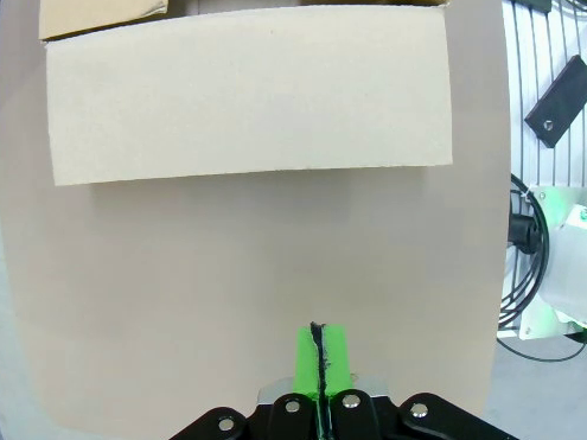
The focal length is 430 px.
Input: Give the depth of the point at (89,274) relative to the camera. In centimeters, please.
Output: About 44.9 centimeters from the camera.
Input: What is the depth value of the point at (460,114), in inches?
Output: Depth: 16.2 inches.
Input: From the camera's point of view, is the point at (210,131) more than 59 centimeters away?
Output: no
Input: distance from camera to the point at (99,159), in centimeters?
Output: Its depth is about 33.0 centimeters.
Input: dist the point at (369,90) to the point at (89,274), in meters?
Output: 0.358 meters
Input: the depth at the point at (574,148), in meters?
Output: The camera is 0.551 meters from the point at (574,148).
